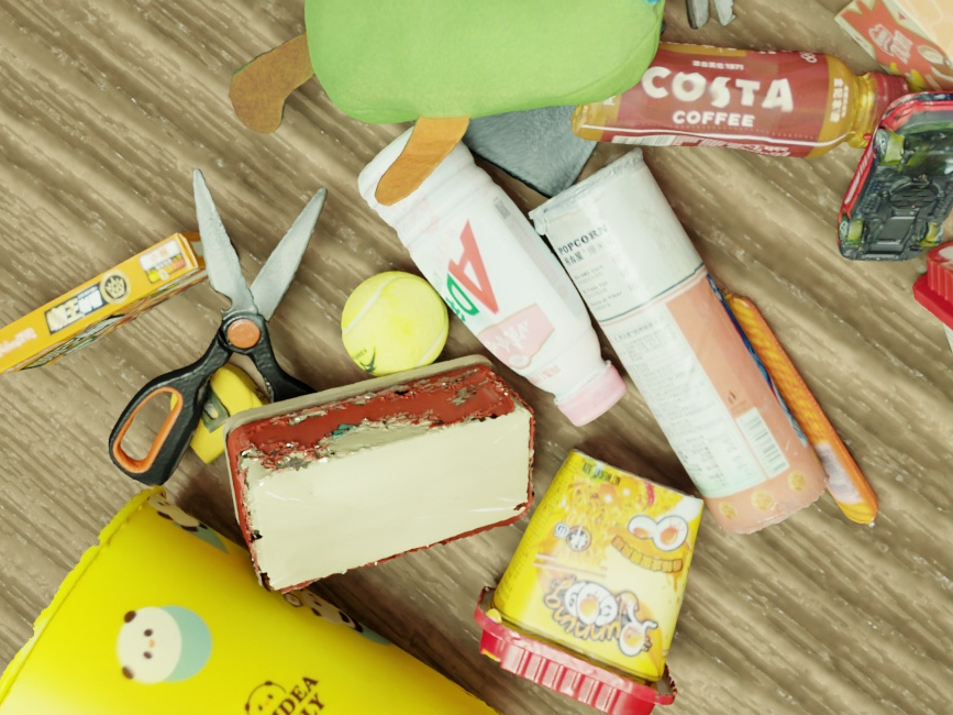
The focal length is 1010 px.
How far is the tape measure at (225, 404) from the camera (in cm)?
66.0
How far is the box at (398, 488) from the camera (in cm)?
56.8
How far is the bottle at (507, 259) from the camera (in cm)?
59.5
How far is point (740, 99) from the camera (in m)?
0.53
